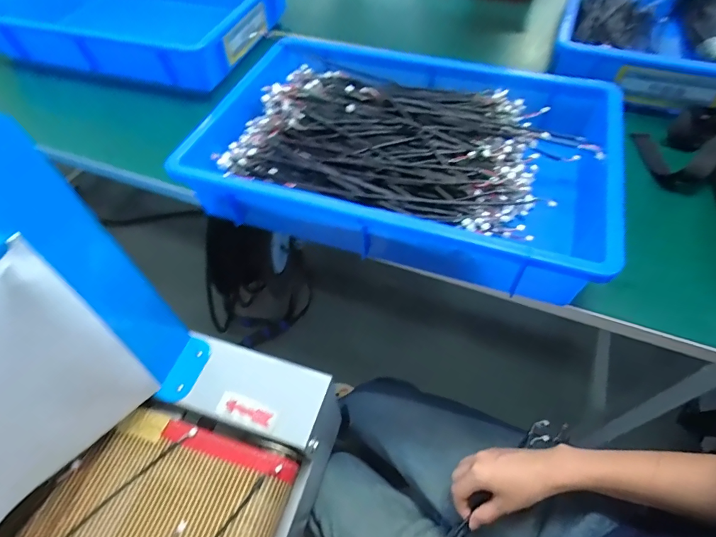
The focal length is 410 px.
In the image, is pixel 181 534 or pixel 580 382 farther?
pixel 580 382

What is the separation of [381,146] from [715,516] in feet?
1.53

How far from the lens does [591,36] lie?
733 mm

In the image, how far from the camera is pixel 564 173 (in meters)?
0.49

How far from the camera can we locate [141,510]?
1.398ft

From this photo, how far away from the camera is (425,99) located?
0.49 m

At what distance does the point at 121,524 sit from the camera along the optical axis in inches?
16.54

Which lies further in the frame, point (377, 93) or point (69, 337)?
point (377, 93)

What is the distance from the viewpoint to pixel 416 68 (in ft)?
1.77

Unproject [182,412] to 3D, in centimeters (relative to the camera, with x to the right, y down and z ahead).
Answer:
(-20.7, 17.0, 48.8)

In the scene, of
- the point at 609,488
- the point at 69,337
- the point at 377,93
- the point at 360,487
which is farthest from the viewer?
the point at 360,487

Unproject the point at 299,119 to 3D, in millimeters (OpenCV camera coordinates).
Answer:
(-68, -173, 482)

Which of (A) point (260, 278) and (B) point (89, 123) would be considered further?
(A) point (260, 278)

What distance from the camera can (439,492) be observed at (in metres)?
0.52

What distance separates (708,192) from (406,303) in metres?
0.69

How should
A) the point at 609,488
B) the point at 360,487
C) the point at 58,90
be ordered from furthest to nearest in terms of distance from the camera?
the point at 58,90
the point at 360,487
the point at 609,488

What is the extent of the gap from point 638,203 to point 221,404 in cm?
52.6

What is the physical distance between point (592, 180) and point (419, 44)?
82.9cm

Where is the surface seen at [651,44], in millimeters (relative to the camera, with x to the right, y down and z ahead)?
(506, -387, 714)

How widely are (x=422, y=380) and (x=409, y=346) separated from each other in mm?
111

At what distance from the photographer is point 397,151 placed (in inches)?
17.54

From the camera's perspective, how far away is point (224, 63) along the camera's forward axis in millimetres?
644

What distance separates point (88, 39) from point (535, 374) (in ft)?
3.73
